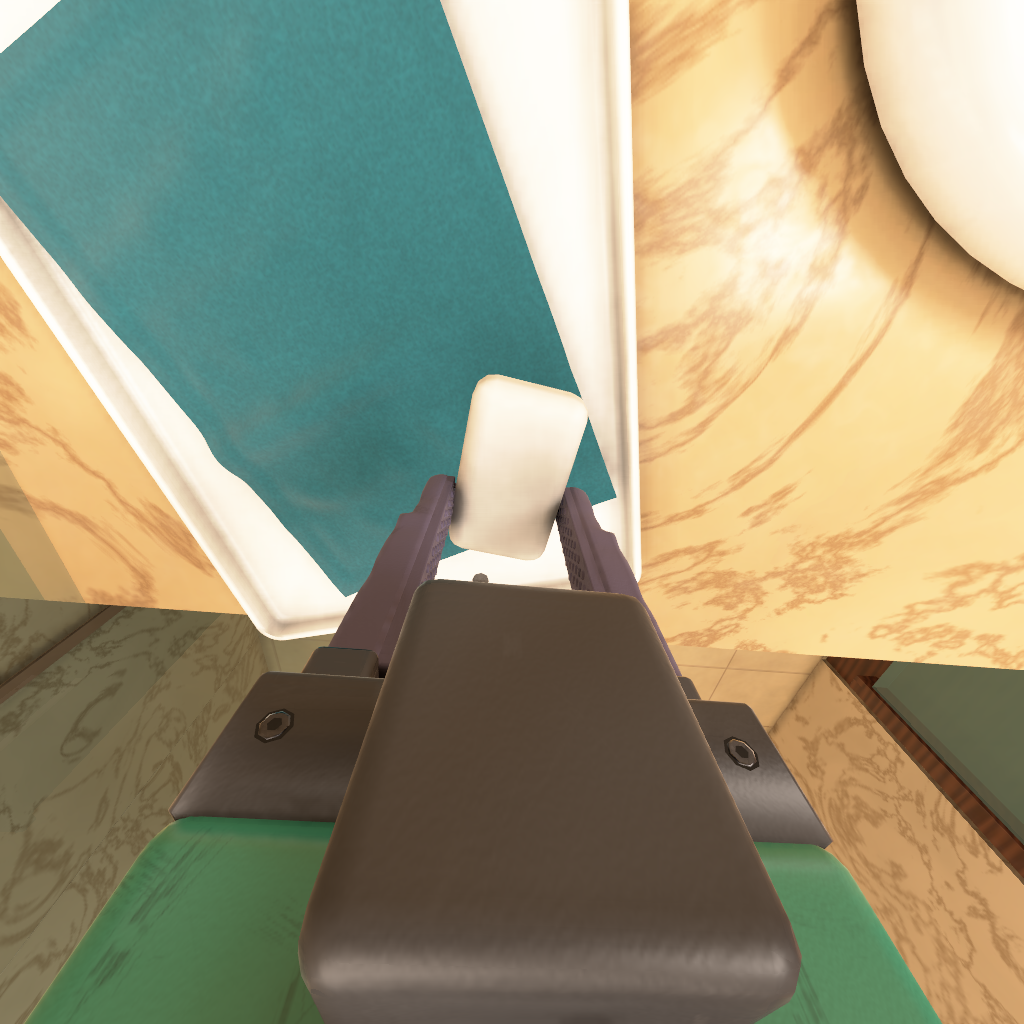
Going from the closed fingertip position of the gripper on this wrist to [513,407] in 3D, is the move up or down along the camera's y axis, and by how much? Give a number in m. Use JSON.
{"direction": "up", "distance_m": 0.031}

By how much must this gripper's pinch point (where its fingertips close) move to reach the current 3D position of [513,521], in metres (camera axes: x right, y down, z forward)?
(0.003, 0.010, -0.012)

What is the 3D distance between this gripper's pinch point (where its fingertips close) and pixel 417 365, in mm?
138

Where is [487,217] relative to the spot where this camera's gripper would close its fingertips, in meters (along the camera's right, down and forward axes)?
(-0.012, -0.163, 0.048)

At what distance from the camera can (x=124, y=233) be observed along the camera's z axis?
21.8 cm

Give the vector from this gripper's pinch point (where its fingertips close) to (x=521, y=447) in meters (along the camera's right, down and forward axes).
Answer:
(0.006, -0.018, -0.027)

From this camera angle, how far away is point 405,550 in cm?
10.9

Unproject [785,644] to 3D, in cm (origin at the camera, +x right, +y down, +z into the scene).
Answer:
(31.4, 15.2, 43.1)

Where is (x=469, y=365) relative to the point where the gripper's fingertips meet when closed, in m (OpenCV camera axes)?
(-0.027, -0.093, 0.086)

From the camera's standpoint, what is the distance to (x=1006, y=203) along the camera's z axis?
19.8 centimetres

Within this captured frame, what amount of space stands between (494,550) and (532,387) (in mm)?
69

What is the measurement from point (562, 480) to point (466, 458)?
0.04 meters

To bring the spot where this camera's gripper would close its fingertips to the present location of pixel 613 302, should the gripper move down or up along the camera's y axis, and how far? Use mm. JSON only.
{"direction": "up", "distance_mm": 138}

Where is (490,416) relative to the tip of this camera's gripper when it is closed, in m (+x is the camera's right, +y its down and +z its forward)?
(-0.006, -0.028, -0.032)

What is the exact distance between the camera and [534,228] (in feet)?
0.79

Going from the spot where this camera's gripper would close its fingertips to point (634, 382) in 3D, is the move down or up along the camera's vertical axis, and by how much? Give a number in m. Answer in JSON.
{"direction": "up", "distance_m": 0.085}

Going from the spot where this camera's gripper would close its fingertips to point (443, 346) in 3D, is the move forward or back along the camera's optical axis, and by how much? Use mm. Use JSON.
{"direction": "forward", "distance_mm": 78}

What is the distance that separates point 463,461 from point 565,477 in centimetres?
4.1

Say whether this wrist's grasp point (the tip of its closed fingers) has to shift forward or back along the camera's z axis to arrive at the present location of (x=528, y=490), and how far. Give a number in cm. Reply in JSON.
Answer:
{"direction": "back", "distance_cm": 1.8}

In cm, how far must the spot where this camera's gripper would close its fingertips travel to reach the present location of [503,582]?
22.0
